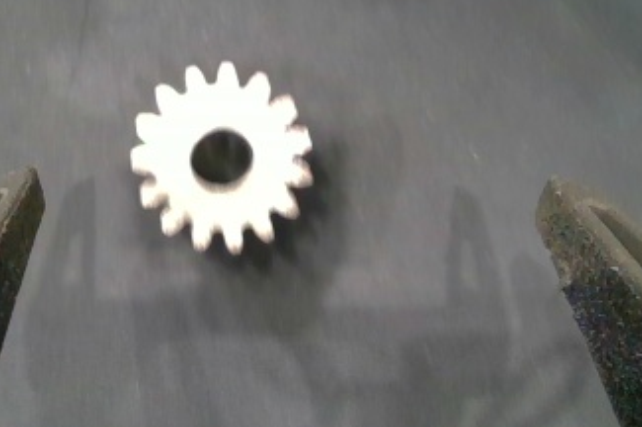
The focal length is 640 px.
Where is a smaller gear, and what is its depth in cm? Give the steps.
Position in the image: (218, 155)
Edges: (189, 67), (246, 228)
Size in the image = sqrt((246 - 189)^2 + (228 - 67)^2) = 171 px
Actual size ≈ 4.0 cm
Distance from the camera = focal length * actual size / size in the image = 640 * 4.0 / 171 = 15.0 cm
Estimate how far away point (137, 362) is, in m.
0.178
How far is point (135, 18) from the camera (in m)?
0.170
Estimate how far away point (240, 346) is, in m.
0.179
